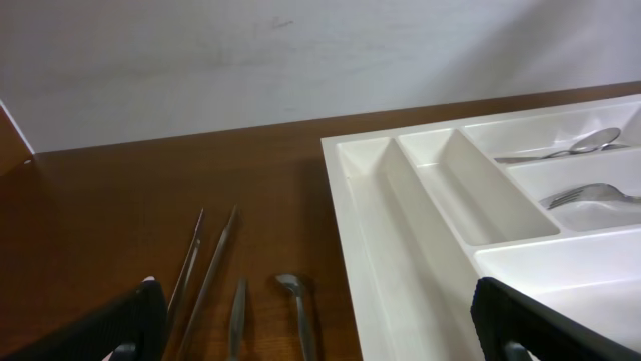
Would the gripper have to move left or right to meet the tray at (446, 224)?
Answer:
Right
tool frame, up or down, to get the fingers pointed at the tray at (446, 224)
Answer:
Down
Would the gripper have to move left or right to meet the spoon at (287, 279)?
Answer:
Left
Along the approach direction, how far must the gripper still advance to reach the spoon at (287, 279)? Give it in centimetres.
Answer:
16.0 cm
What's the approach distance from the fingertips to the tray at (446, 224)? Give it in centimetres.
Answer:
16.2 cm
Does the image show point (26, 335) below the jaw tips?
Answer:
Yes
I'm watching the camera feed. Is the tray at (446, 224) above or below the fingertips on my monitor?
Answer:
Above
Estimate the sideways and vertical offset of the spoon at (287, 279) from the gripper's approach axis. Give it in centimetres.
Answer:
Left 3.1 cm and down 14.2 cm
